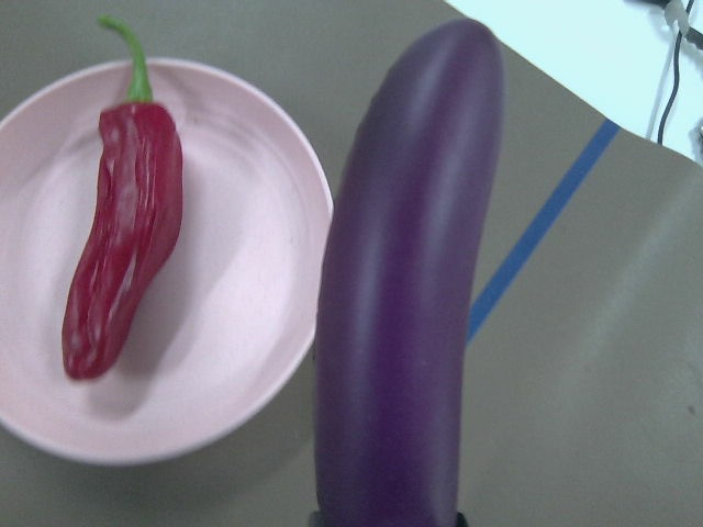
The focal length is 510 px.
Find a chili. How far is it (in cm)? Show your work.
Location: (120, 242)
Edges: (110, 368), (147, 66)
Size in the image = sqrt((147 - 110)^2 + (368 - 66)^2) = 304 px
True size: about 16.2 cm
Distance = focal length * true size / size in the image = 510 * 16.2 / 304 = 27.2 cm
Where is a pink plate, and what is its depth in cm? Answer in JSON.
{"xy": [253, 363], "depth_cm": 26.5}
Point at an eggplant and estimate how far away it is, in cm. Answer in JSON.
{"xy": [406, 287], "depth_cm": 15.1}
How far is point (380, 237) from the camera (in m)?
0.151
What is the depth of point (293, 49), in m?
0.316
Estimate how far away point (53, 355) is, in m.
0.266
